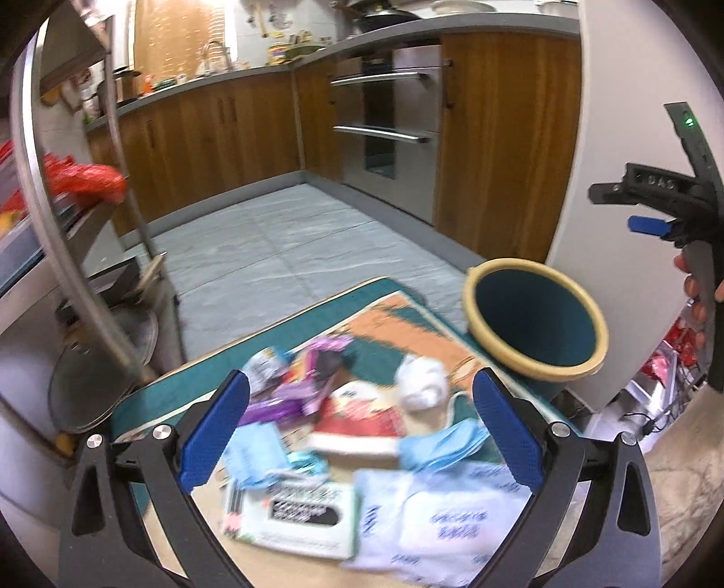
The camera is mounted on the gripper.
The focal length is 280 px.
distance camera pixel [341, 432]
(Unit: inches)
9.7 inches
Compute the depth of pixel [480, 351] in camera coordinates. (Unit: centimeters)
34.0 centimeters
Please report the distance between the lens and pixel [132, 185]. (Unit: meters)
1.030 meters
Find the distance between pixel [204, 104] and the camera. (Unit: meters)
1.029 meters
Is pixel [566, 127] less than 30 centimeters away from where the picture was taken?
no
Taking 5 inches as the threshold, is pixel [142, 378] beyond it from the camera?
yes
